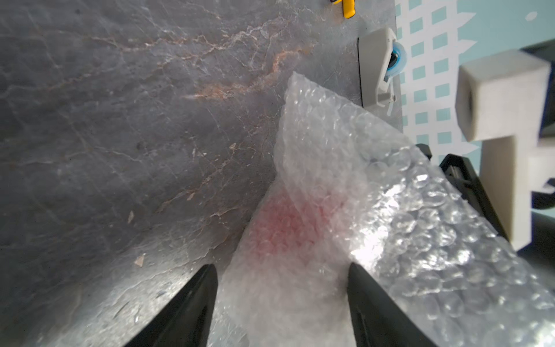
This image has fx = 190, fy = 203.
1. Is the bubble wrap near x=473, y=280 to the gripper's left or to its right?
right
